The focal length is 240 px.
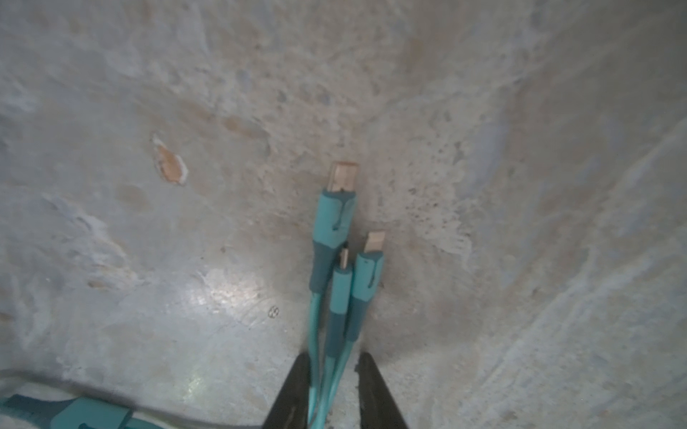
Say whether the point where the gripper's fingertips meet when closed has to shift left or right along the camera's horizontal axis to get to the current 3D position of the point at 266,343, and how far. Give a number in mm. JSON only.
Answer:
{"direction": "left", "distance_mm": 27}

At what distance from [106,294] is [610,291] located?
0.18 meters

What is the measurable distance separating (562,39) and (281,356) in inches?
5.00

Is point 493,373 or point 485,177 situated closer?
point 485,177

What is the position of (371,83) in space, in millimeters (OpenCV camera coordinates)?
(10, -35, 63)

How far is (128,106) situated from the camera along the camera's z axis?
0.06 m

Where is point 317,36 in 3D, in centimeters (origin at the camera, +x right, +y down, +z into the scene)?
(-0.4, -4.4, 5.9)

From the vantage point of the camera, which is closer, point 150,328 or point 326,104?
point 326,104

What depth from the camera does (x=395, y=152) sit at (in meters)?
0.07

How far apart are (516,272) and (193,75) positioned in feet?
0.38

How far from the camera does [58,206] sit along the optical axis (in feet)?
0.24

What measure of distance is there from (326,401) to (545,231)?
10.4 cm

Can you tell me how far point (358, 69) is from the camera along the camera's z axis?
0.203 ft

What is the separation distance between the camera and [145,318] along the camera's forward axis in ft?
0.29

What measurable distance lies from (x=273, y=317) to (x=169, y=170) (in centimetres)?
5.7

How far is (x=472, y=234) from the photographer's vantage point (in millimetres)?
80

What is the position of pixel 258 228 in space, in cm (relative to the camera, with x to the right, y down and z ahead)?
(-2.4, 0.0, 7.7)

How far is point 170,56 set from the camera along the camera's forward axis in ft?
0.20

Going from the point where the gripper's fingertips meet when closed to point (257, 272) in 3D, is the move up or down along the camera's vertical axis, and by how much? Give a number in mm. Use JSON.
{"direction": "up", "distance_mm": 36}

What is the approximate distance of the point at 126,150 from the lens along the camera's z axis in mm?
68

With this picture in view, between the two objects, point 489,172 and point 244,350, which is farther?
point 244,350

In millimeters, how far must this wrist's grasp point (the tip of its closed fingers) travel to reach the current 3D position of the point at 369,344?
16

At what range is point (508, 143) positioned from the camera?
69 millimetres

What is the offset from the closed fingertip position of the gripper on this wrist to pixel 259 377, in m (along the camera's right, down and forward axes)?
(-0.031, 0.008, 0.007)

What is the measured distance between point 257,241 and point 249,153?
0.086 feet
